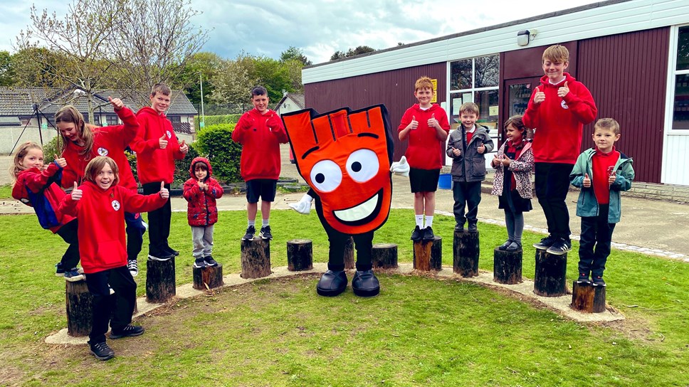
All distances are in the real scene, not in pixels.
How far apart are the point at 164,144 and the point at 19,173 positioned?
1282 millimetres

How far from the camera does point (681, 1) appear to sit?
10422mm

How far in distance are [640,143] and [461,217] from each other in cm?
777

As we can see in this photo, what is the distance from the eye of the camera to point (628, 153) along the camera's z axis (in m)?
11.6

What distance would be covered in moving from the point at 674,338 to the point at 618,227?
15.9 ft

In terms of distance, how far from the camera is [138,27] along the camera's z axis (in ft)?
52.4

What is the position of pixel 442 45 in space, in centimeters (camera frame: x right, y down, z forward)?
(290, -438, 1552)

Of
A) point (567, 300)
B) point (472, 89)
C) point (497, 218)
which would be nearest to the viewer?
point (567, 300)

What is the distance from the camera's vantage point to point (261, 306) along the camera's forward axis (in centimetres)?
491

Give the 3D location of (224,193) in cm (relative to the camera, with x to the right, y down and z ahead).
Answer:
(-303, 1, 1324)

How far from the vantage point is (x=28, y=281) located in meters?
5.82

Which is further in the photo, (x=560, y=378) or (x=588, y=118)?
(x=588, y=118)

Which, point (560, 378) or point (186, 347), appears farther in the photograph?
point (186, 347)

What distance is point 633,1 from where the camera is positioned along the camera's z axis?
1114 cm

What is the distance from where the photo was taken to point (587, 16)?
39.3 ft

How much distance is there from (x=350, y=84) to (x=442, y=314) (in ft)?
51.3

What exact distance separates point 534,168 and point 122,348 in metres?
3.98

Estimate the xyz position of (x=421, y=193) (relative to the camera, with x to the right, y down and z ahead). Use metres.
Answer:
(0.86, 0.00, 5.89)

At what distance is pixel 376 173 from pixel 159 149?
222 cm

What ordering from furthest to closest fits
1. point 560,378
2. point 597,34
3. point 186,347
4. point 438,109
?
point 597,34 > point 438,109 > point 186,347 > point 560,378

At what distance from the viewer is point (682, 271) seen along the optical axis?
18.9ft

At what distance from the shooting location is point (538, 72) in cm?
1299

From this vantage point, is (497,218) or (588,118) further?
(497,218)
